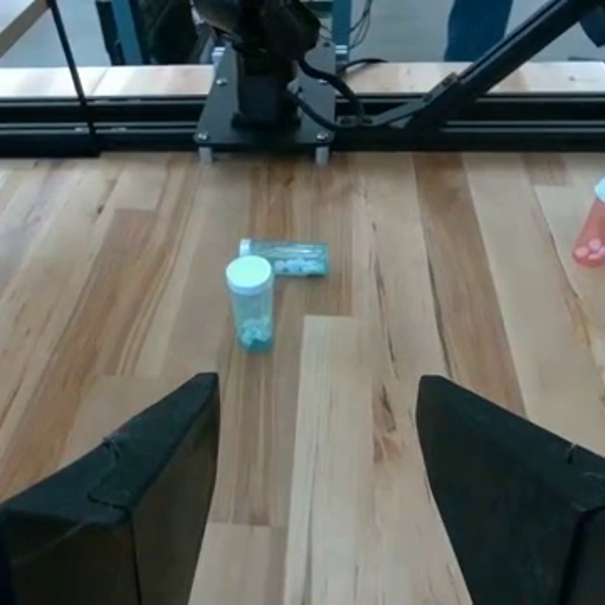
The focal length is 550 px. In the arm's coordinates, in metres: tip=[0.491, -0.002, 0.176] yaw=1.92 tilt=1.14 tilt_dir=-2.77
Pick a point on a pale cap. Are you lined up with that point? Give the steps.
Pale cap: pixel (249, 271)
Where the gripper would land if it went straight down: below the image
Gap right in the image ≈ -0.035 m
Gap up in the image ≈ 0.176 m
Image right, in the arm's axes = (cos(yaw), sin(yaw)) = (cos(1.92), sin(1.92)) = (-0.342, 0.940)
Image up, in the arm's axes = (-sin(yaw), cos(yaw)) = (-0.940, -0.342)
Move = gap right * image right + gap up * image up = -0.035 * (-0.342, 0.940) + 0.176 * (-0.940, -0.342) = (-0.153, -0.093) m
New position = tip + move = (0.491, -0.002) + (-0.153, -0.093) = (0.338, -0.095) m
Distance to move = sqrt((-0.153)^2 + (-0.093)^2) = 0.179 m
Lined up (within 0.02 m)? 0.179 >= 0.02, so no
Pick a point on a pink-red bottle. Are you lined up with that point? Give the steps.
Pink-red bottle: pixel (600, 219)
Where the gripper would land if it went straight down: below the image
Gap right in the image ≈ 0.199 m
Gap up in the image ≈ 0.237 m
Image right, in the arm's axes = (cos(yaw), sin(yaw)) = (cos(1.92), sin(1.92)) = (-0.342, 0.940)
Image up, in the arm's axes = (-sin(yaw), cos(yaw)) = (-0.940, -0.342)
Move = gap right * image right + gap up * image up = 0.199 * (-0.342, 0.940) + 0.237 * (-0.940, -0.342) = (-0.291, 0.106) m
New position = tip + move = (0.491, -0.002) + (-0.291, 0.106) = (0.200, 0.104) m
Distance to move = sqrt((-0.291)^2 + 0.106^2) = 0.310 m
Lined up (within 0.02 m)? 0.310 >= 0.02, so no
